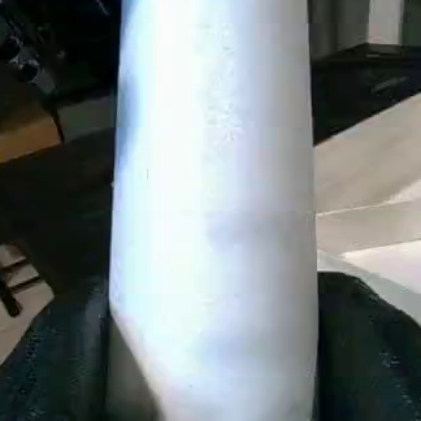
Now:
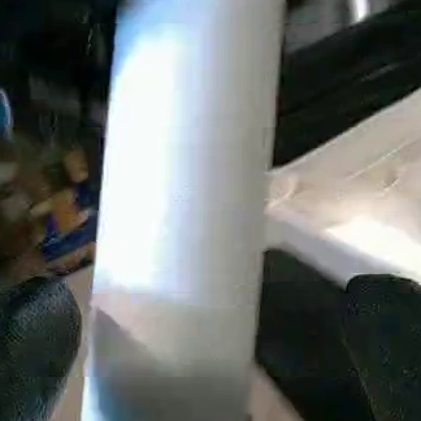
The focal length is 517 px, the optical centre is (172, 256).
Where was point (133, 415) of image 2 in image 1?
moved
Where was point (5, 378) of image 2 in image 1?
on the gripper
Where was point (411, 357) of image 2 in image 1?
on the gripper
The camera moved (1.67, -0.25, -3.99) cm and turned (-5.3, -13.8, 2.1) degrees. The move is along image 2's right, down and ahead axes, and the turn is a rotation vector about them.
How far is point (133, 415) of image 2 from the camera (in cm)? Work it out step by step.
Same point in image 1: it moved, so can't triangulate
Depth by eye ≈ 8.1 cm
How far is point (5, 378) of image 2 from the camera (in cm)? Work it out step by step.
Same point in image 1: it moves with the camera, so can't triangulate
Depth by eye ≈ 7.1 cm
